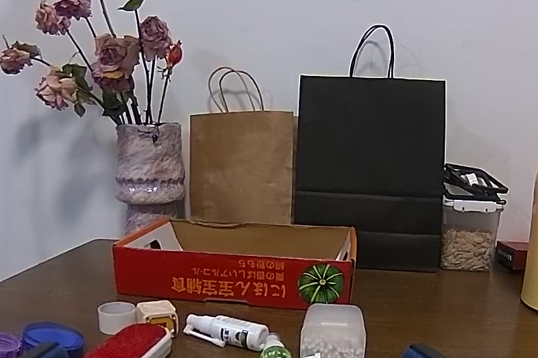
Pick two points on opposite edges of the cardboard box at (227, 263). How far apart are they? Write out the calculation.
Actual size ≈ 32.2 cm
Opposite edges: (113, 259), (353, 269)
Size in the image = sqrt((353 - 113)^2 + (269 - 259)^2) = 240 px
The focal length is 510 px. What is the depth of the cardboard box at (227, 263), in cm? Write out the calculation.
Distance = focal length * actual size / size in the image = 510 * 32.2 / 240 = 68.4 cm
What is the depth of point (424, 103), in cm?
78.3
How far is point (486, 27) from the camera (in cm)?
82.8
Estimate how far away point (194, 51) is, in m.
0.967
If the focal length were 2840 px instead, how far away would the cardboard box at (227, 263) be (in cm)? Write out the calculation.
Distance = focal length * actual size / size in the image = 2840 * 32.2 / 240 = 381.0 cm
